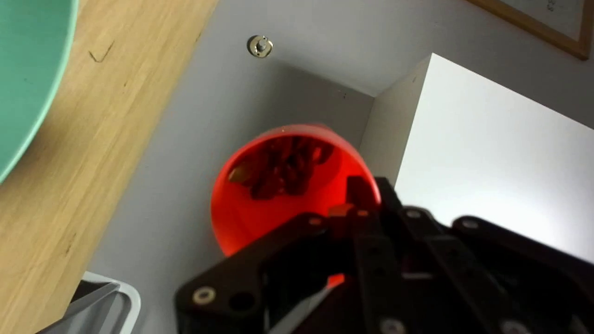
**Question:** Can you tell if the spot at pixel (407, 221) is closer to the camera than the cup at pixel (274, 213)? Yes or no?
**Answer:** Yes.

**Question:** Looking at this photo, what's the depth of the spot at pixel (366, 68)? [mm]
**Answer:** 1049

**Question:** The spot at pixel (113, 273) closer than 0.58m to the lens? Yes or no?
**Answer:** No.

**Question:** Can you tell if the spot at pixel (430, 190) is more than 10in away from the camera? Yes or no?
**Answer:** Yes.

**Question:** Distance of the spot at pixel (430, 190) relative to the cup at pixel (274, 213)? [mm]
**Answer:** 606

